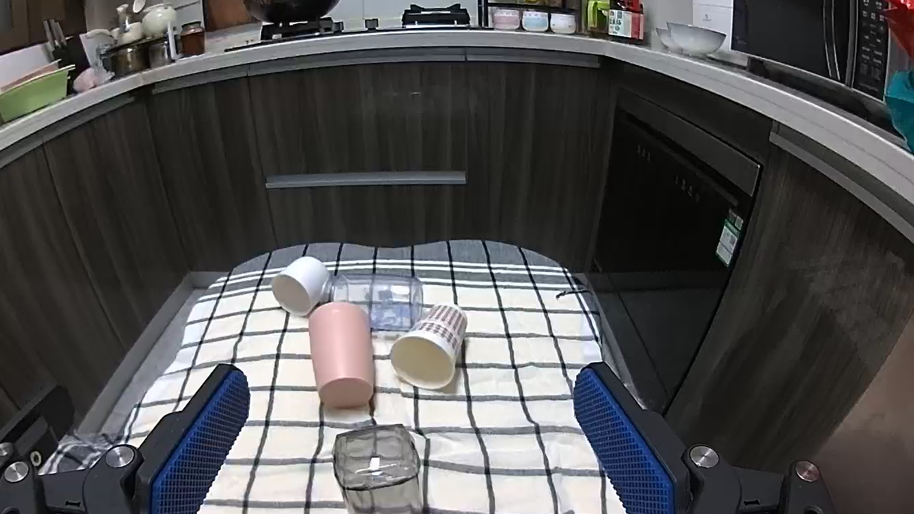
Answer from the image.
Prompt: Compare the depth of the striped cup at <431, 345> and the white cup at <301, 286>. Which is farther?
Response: white cup

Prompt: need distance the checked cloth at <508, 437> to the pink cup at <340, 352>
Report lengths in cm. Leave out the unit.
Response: 19.9

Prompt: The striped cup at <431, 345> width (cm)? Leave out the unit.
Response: 6.9

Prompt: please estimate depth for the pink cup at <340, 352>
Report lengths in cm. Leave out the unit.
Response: 43.9

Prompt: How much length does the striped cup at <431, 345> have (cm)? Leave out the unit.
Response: 10.1

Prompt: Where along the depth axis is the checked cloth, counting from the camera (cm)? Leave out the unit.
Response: 39.5

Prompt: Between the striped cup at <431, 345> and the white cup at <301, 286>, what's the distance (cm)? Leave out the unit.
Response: 21.1

